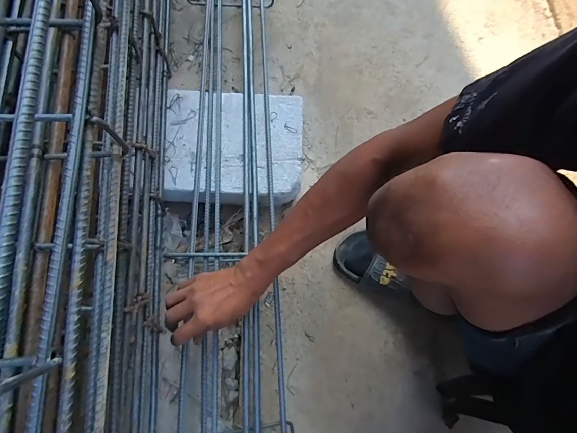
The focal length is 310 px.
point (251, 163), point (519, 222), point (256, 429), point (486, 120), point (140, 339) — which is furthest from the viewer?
point (251, 163)

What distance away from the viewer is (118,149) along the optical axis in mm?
298

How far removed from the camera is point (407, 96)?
688 mm

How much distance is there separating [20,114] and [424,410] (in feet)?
2.142

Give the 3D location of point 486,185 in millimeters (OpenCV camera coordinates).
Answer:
(114, -18, 191)

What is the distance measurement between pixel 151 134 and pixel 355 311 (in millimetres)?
456

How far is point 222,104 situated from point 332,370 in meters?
0.512

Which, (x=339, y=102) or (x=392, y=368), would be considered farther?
(x=339, y=102)

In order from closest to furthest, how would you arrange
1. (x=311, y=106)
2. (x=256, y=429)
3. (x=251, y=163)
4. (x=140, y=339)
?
(x=140, y=339) < (x=256, y=429) < (x=251, y=163) < (x=311, y=106)

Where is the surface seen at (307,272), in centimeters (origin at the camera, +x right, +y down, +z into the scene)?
(3.3, 10.3, 58.0)

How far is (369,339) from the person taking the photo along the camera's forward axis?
0.559m

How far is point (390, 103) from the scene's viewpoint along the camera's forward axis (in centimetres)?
68.4

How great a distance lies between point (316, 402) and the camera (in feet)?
1.699

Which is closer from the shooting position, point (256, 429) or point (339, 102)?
point (256, 429)

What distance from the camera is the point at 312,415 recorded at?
1.677ft

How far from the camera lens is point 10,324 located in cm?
24.2

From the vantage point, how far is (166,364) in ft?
1.701

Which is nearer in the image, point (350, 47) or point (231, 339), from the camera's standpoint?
point (231, 339)

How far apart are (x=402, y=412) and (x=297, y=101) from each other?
57.0 cm

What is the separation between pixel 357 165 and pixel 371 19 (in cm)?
55.5

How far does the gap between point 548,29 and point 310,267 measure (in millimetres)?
758

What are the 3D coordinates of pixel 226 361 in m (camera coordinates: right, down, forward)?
(-0.110, 0.254, 0.532)

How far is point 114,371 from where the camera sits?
31.2 centimetres
